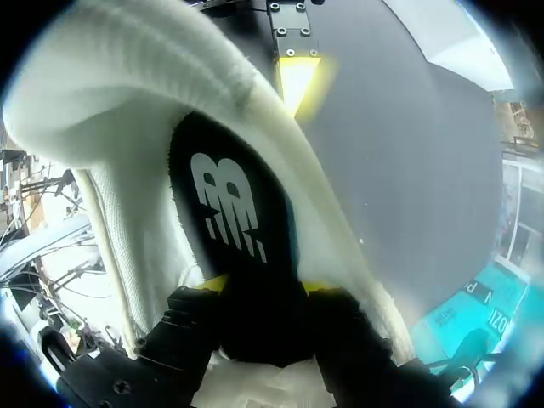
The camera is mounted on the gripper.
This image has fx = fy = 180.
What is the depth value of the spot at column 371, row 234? 12.1 cm.
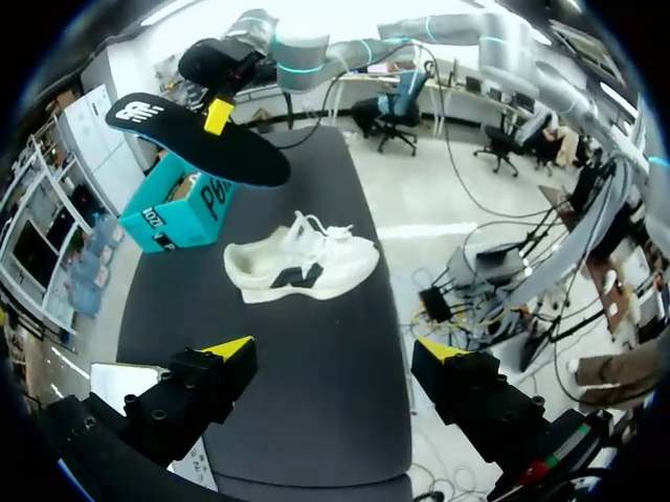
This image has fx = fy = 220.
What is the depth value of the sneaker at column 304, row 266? 36.6 cm.
